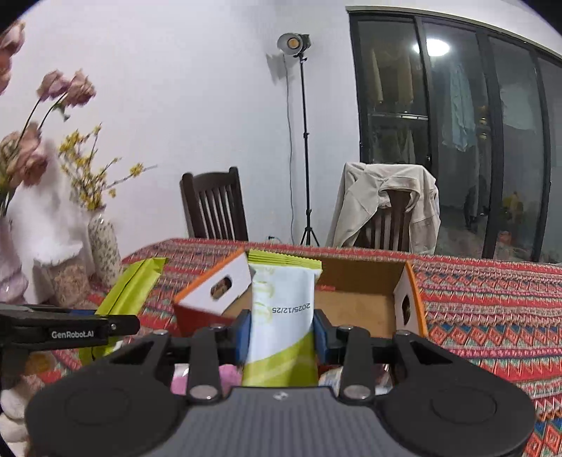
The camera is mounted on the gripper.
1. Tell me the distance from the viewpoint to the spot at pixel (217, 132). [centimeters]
109.6
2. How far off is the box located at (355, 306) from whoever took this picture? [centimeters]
43.5
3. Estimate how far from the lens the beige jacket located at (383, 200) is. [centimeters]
121.6
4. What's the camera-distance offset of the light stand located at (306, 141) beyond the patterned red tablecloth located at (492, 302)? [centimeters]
133.7
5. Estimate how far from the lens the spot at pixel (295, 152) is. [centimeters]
175.8
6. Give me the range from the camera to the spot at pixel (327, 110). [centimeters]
166.3
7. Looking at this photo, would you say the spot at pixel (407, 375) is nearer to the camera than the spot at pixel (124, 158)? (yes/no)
Yes
